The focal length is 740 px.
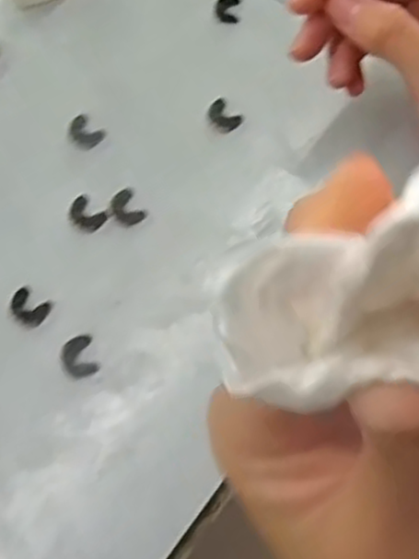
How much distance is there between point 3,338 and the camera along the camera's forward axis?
31.9 cm

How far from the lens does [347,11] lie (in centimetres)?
26.6

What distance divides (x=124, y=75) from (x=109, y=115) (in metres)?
0.023

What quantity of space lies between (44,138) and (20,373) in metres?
0.108

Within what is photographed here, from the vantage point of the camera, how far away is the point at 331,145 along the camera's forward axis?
1.070 feet

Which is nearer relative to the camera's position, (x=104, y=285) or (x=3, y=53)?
(x=104, y=285)

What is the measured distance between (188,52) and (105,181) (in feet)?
0.258

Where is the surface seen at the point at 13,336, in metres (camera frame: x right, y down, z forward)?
(-0.078, 0.021, 0.318)

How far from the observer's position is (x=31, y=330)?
31.9cm

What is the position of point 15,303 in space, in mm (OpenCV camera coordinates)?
(-79, 8, 322)

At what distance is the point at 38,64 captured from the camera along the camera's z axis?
36.5cm

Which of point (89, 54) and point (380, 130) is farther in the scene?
point (89, 54)

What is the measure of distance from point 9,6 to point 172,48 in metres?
0.093

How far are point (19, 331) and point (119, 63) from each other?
135 mm

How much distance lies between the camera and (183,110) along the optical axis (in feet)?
1.137

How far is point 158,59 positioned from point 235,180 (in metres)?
0.078

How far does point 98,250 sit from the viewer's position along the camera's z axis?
1.071ft

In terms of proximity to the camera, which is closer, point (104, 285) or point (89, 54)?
point (104, 285)

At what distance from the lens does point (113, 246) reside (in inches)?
12.84

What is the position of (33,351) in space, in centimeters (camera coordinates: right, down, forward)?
(-6.9, 2.7, 31.5)

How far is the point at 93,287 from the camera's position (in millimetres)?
320
